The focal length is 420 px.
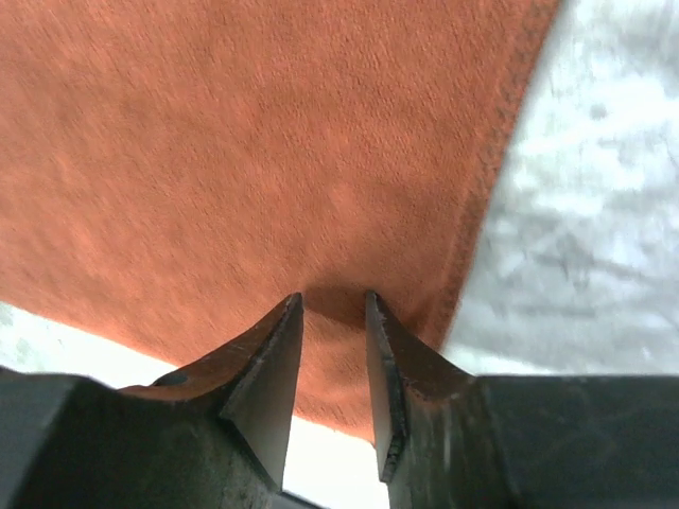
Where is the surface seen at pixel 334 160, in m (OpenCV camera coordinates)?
(-0.004, -0.027, 0.123)

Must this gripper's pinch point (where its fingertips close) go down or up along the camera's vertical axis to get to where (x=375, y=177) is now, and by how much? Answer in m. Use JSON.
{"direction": "up", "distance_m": 0.040}

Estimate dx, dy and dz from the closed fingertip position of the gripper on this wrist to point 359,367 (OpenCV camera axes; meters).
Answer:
(0.010, 0.027, 0.015)

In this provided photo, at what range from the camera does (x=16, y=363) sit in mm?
273

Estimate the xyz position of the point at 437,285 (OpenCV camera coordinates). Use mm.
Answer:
(29, 11, 137)

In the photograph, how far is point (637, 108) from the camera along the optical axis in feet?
0.33

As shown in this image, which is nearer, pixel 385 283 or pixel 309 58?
pixel 309 58

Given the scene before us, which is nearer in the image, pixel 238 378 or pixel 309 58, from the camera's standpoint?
pixel 238 378

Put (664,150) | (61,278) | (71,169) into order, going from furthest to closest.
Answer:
(61,278) → (71,169) → (664,150)

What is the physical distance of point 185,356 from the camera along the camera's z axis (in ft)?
0.65

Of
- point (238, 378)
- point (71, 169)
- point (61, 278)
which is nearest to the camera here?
point (238, 378)

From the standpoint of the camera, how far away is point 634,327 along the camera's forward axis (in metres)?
0.13

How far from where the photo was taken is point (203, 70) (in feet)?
0.39

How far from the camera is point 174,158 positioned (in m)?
0.14

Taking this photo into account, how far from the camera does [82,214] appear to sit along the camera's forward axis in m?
0.17

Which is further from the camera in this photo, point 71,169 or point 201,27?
point 71,169

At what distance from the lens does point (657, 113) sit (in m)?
0.10

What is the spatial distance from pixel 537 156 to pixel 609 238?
3.2 cm

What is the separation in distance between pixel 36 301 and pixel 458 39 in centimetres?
23.3

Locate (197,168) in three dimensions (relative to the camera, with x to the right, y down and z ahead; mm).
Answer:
(-50, -28, 140)

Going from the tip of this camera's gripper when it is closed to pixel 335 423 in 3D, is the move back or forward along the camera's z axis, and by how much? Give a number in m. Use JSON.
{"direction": "forward", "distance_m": 0.037}

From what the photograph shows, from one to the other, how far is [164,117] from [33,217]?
3.73 inches

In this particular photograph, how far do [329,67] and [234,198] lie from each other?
5.6 cm

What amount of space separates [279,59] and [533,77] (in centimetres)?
6.5

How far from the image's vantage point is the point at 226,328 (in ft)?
0.58

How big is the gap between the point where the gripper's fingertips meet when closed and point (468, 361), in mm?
55

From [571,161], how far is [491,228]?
1.11 inches
